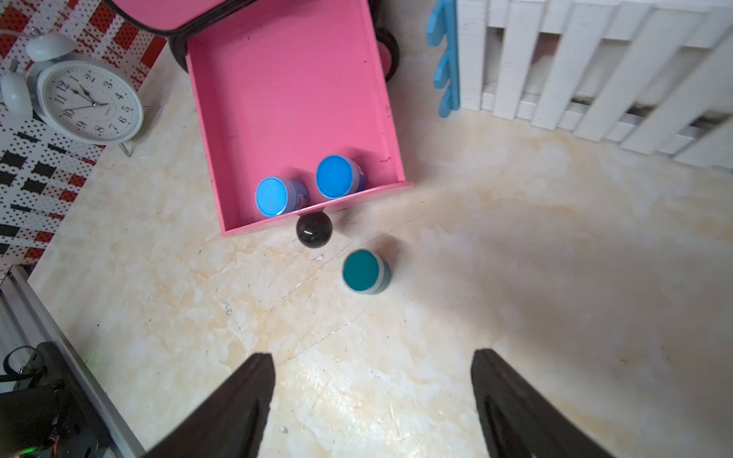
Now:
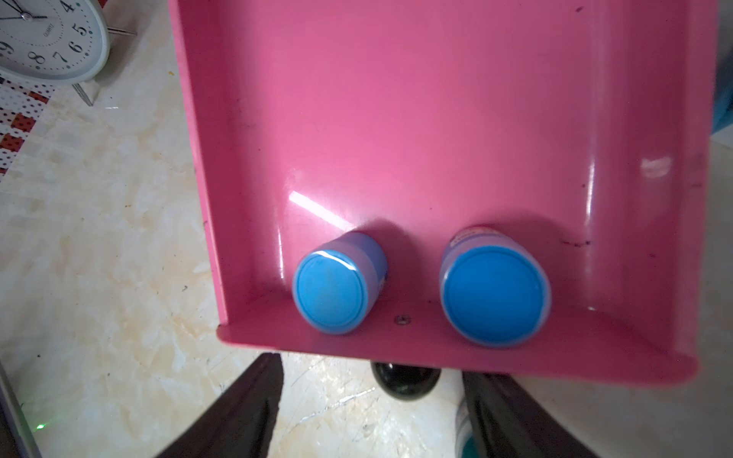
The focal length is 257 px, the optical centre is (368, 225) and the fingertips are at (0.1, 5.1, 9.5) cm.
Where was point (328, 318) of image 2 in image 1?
[270, 208]
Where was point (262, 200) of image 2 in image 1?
[241, 173]
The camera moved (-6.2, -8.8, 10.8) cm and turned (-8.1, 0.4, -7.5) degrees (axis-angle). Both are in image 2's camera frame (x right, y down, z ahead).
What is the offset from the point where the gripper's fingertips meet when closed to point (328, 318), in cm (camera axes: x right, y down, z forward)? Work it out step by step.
In image 1: (270, 208)
Lens distortion: small
With the camera's turn undone = (270, 208) rotated by (8.1, -0.4, 7.5) degrees = (271, 158)
Parallax in y = 158 - 318 = -160 px
Pixels from centre = 158 - 225 = -67 px
Depth = (focal length * move down - pixels from centre * move ahead) / parallax = (257 * (-8.8) - (-67) * 10.8) / (-160) = (-2261.6 - (-723.6)) / (-160) = -1538 / (-160) = 9.6 cm
Right of the camera ~ -1.5 cm
Down from the camera ~ 3.2 cm
From the fingertips = (right, down, depth) - fingertips = (-1.5, 3.2, 9.6) - (0.1, 5.1, 9.5) = (-1.6, -1.9, 0.1) cm
If I closed now, would that point be between the fingertips? maybe
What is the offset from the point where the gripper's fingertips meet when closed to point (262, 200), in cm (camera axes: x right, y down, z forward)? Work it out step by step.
In image 1: (241, 173)
Lens distortion: small
With the camera's turn undone = (241, 173) rotated by (8.1, -0.4, 7.5) degrees = (244, 116)
Parallax in y = 116 - 200 = -84 px
Pixels from centre = 116 - 225 = -109 px
Depth = (focal length * move down - pixels from centre * move ahead) / parallax = (257 * (-8.8) - (-109) * 10.8) / (-84) = (-2261.6 - (-1177.2)) / (-84) = -1084.4 / (-84) = 12.9 cm
Right of the camera = (x - centre x) * depth / focal length = (262 - 368) * 12.9 / 257 = -5.3 cm
Down from the camera = (y - centre y) * depth / focal length = (200 - 225) * 12.9 / 257 = -1.3 cm
From the fingertips = (right, down, depth) - fingertips = (-5.3, -1.3, 12.9) - (0.1, 5.1, 9.5) = (-5.4, -6.4, 3.4) cm
If I closed now, would that point be between the fingertips? no
